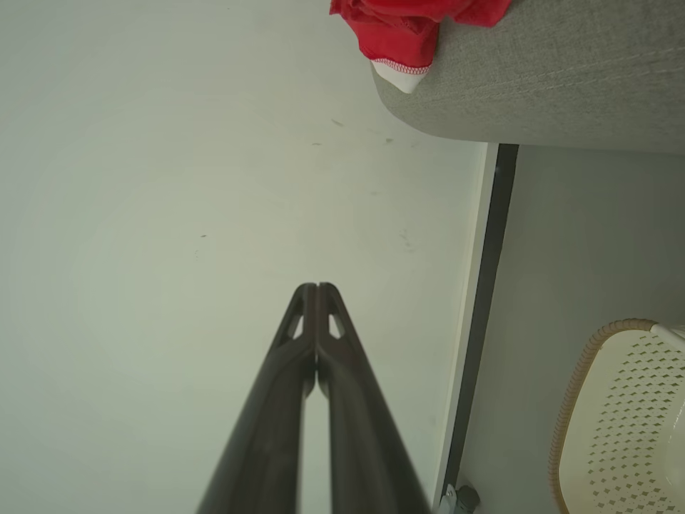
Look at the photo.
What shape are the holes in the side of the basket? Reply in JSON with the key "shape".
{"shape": "oval"}
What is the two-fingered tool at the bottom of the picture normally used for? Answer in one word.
Gripping
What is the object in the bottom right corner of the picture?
A cream plastic basket
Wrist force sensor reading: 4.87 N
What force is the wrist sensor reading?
The wrist force sensor reads 4.87 N.
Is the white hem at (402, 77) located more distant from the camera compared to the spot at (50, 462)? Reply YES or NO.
NO
